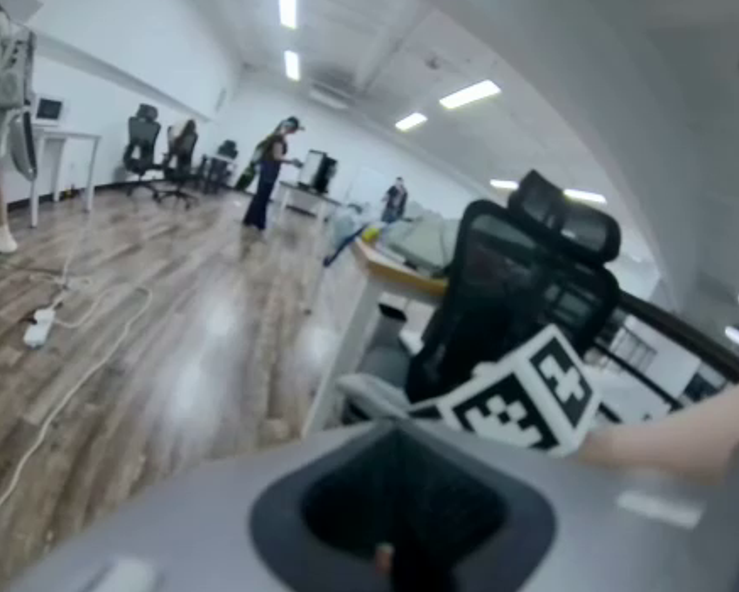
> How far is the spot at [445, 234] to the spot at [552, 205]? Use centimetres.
33.2 centimetres
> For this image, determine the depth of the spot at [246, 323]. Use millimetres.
1408 millimetres
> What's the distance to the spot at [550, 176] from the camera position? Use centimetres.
393.1 centimetres
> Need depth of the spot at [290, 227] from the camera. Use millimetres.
4180 millimetres
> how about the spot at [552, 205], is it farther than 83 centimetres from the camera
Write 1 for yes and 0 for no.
0
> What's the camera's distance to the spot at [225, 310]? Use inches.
57.0 inches
